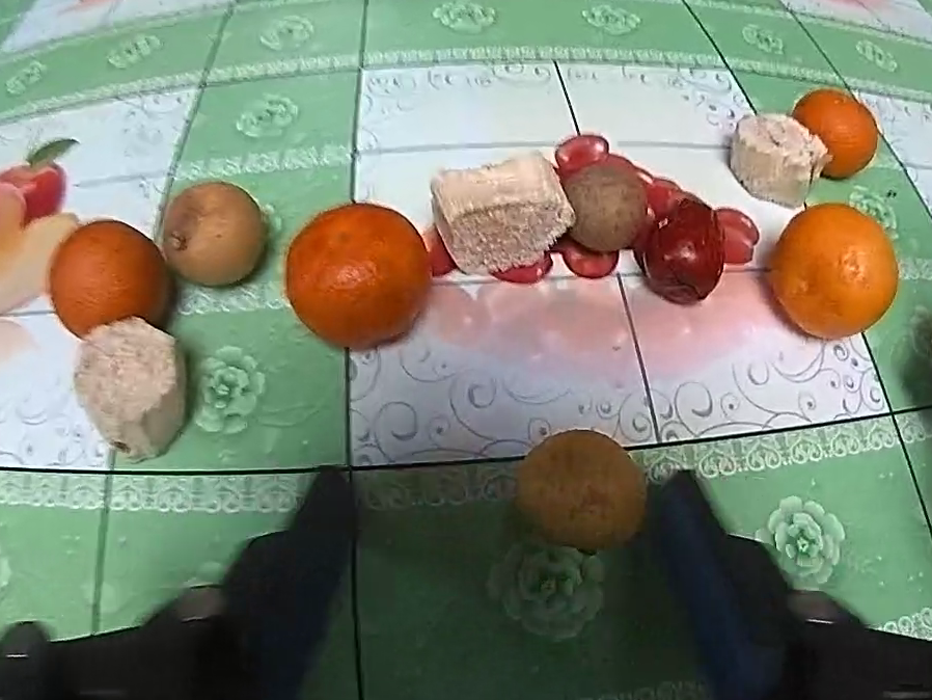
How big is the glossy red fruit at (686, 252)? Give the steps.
True size: about 2.1 cm
Opposite edges: (656, 222), (717, 283)
Size in pixels = sqrt((717 - 656)^2 + (283 - 222)^2) = 86 px
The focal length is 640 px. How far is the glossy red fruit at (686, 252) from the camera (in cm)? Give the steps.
Distance from the camera = focal length * true size / size in pixels = 640 * 2.1 / 86 = 15.6 cm
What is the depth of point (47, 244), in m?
0.158
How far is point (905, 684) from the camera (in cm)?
6.1
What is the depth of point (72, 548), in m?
0.114
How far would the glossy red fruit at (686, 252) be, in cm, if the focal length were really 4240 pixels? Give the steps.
Distance from the camera = focal length * true size / size in pixels = 4240 * 2.1 / 86 = 103.5 cm
